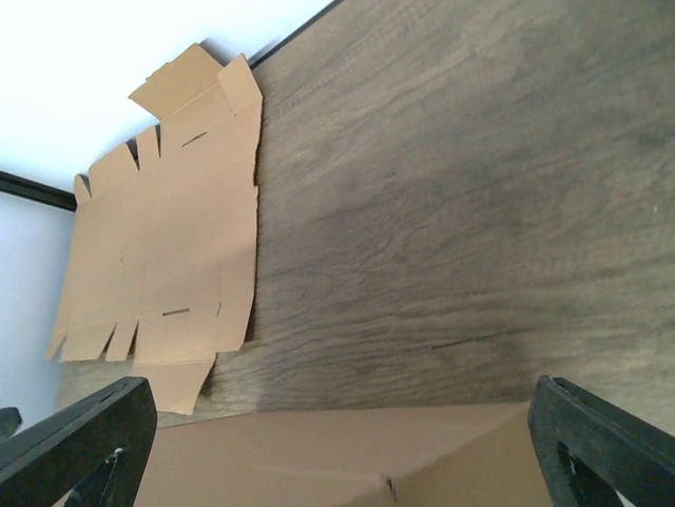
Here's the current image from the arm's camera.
how far past point (598,138) is point (431,261), depth-wise
Answer in metres. Return JSON.
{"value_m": 0.055}
how far past point (577,118) is point (250,417), depth-wise
Answer in metres. Return JSON.
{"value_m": 0.088}
how far past point (128,431) is point (374,222), depth-wise
Answer in metres. Return JSON.
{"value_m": 0.280}
Depth to point (83,93), please. Answer in metres. Return JSON.
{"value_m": 0.609}
